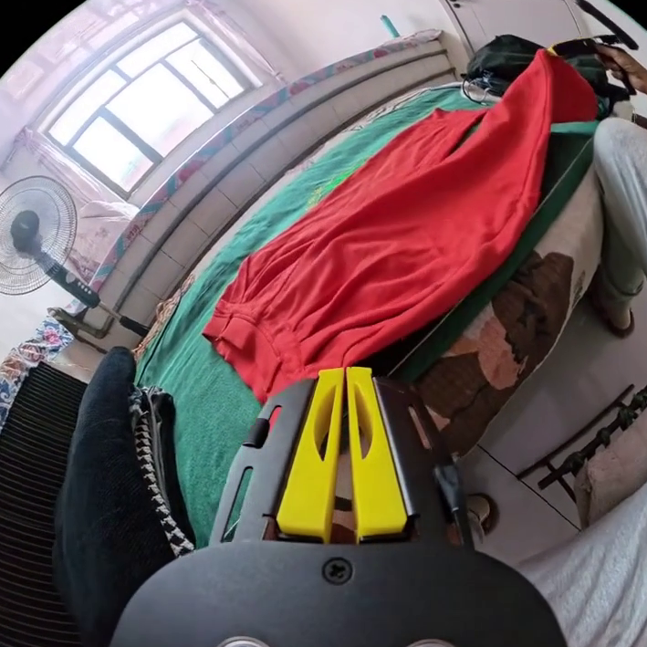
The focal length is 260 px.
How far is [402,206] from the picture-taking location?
0.367m

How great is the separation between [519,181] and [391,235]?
9.12 inches

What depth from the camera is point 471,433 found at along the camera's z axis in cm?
25.3

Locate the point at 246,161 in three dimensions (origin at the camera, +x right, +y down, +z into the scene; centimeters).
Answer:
(-45.9, -97.5, 136.4)

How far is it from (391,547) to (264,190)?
5.743 feet

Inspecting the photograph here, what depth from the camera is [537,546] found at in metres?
0.287

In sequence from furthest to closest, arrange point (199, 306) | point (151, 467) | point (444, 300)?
point (199, 306) → point (151, 467) → point (444, 300)

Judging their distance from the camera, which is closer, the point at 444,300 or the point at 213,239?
the point at 444,300

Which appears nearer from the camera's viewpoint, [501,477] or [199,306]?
[501,477]

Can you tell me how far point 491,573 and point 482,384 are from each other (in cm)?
24.7

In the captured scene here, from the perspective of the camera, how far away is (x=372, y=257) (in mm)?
336

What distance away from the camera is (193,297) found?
0.759 metres

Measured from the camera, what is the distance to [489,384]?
9.55 inches

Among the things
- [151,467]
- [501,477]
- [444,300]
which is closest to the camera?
[444,300]

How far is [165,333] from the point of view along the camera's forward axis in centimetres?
77.6

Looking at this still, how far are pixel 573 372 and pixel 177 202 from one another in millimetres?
1841

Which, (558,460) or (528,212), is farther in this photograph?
(558,460)

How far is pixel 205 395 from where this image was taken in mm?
458

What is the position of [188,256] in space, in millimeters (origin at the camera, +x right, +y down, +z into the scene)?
(-806, -423, 1434)

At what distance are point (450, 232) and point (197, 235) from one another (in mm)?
1486

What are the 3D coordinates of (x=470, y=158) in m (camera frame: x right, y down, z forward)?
(0.220, -0.275, 0.328)

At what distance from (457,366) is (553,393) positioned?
1.615 feet

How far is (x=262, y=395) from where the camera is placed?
1.164ft
